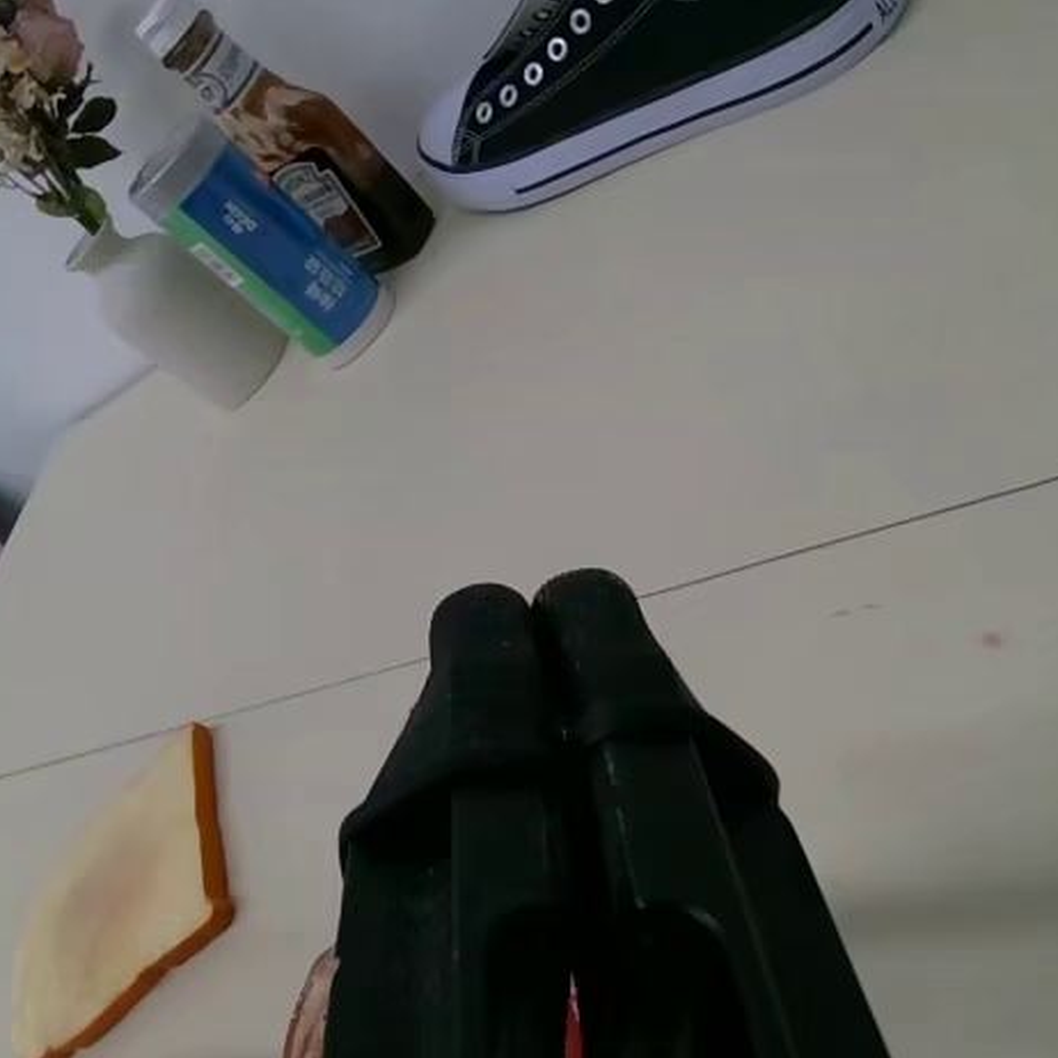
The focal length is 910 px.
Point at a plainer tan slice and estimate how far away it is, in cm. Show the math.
Position in the image: (120, 901)
Opposite edges: (11, 1036), (219, 810)
Apparent size = √((219 - 11)² + (1036 - 810)²) = 307 px
True size ≈ 13.7 cm
Distance = focal length × true size / apparent size = 910 × 13.7 / 307 = 40.6 cm
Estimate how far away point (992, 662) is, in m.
0.216
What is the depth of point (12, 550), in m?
0.803
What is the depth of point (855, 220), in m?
0.323
